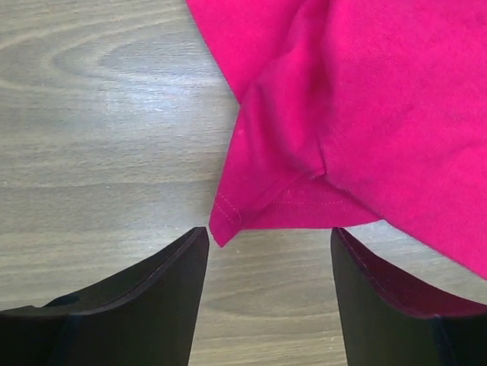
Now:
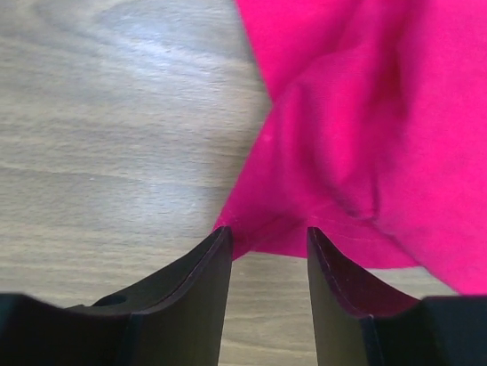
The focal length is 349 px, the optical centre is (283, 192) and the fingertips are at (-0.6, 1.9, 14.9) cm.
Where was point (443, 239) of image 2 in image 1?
[391, 191]
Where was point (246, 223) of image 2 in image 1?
[237, 204]
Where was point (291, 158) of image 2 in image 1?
[260, 142]
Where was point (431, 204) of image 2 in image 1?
[373, 161]
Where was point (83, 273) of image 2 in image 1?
[107, 269]
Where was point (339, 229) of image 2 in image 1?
[310, 198]
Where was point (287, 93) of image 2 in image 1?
[249, 93]
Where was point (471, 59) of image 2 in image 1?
[377, 47]
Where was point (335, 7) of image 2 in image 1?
[276, 27]
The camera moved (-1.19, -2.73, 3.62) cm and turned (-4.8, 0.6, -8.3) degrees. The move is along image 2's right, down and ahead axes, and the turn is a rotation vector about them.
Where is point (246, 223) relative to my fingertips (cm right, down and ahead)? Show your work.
Same point in image 1: (237, 204)
Lens distortion: small
Without the rotation = (237, 204) rotated by (4.8, -0.6, 8.3) degrees = (234, 168)
Disparity in y = 168 − 223 = -55 px
Pixels from centre = 168 − 192 = -24 px
Depth = (focal length × move down − pixels from centre × move ahead) ÷ disparity = (349 × (-2.73) − (-24) × 3.62) ÷ (-55) = (-952.77 − (-86.88)) ÷ (-55) = -865.89 ÷ (-55) = 15.7 cm
Right of the camera = (x − centre x) × depth ÷ focal length = (246 − 283) × 15.7 ÷ 349 = -1.7 cm
Down from the camera = (y − centre y) × depth ÷ focal length = (223 − 192) × 15.7 ÷ 349 = 1.4 cm
Offset = (right, down, depth) − fingertips = (-1.7, 1.4, 15.7) − (-0.6, 1.9, 14.9) = (-1.1, -0.5, 0.8) cm
Between the fingers? maybe
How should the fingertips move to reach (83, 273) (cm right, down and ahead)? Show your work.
Same point in image 1: (107, 269)
Lens distortion: small
Without the rotation = (107, 269) rotated by (4.8, -0.6, 8.3) degrees = (97, 213)
Disparity in y = 213 − 273 = -60 px
Pixels from centre = 213 − 192 = 21 px
Depth = (focal length × move down − pixels from centre × move ahead) ÷ disparity = (349 × (-2.73) − 21 × 3.62) ÷ (-60) = (-952.77 − 76.02) ÷ (-60) = -1028.79 ÷ (-60) = 17.1 cm
Right of the camera ≈ -9.9 cm
Down from the camera ≈ 4.1 cm
Offset = (right, down, depth) − fingertips = (-9.9, 4.1, 17.1) − (-0.6, 1.9, 14.9) = (-9.3, 2.2, 2.2) cm
Between the fingers? no
